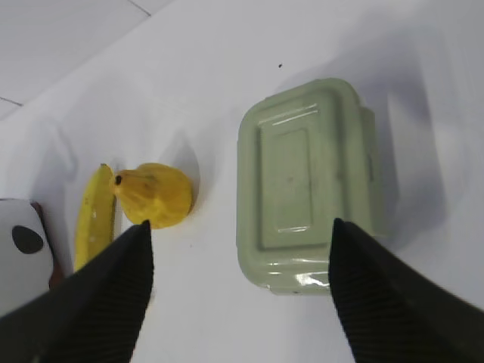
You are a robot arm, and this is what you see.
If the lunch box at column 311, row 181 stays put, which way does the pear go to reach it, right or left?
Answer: right
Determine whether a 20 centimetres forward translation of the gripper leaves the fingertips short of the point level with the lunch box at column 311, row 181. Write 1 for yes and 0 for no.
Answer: 0
